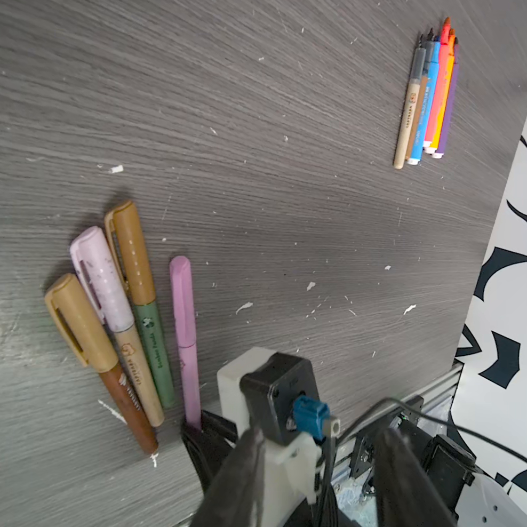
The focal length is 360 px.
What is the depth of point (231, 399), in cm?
19.0
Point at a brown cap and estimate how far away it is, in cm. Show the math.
Position in the image: (71, 311)
Edge pixels: (56, 281), (104, 372)
Apparent size = √((104 - 56)² + (372 - 281)²) = 103 px
Actual size ≈ 5.6 cm
Depth = focal length · actual size / apparent size = 360 · 5.6 / 103 = 19.6 cm
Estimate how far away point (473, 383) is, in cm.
77.7
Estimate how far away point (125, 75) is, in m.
0.184
